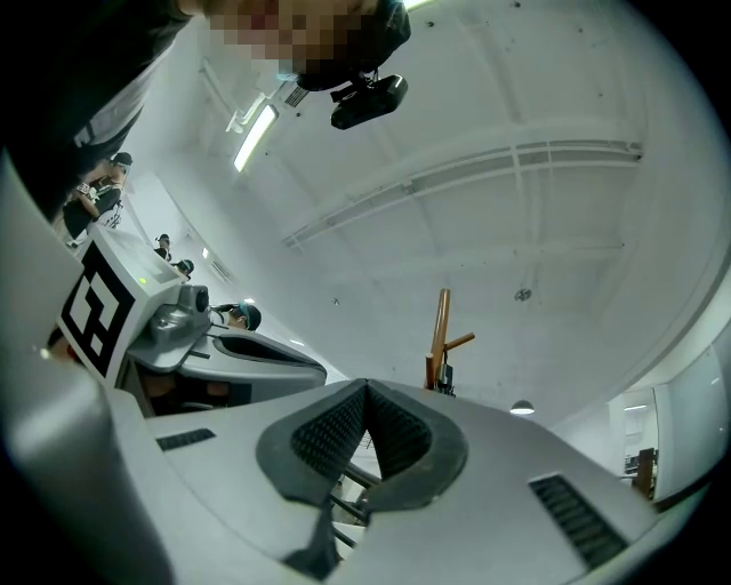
the spot at pixel (408, 368) observed depth: 4.9 m
camera-to-spot at pixel (380, 265) distance: 3.1 m
the spot at pixel (327, 160) z distance from camera: 1.9 m
